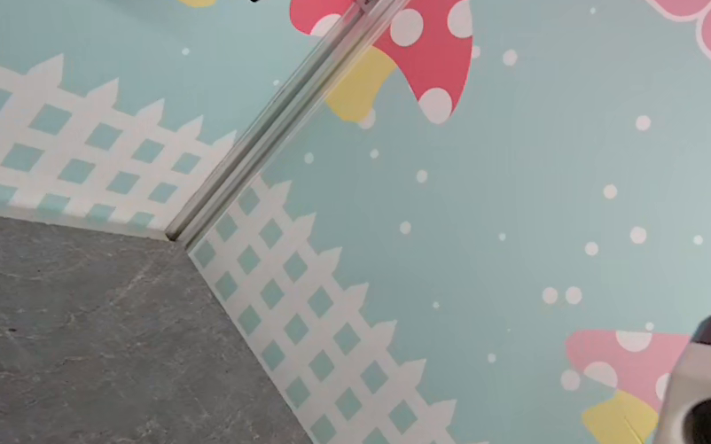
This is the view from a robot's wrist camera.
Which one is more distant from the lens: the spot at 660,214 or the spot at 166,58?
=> the spot at 166,58
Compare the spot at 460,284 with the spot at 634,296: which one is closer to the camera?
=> the spot at 634,296
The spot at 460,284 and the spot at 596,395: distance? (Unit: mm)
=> 201 mm
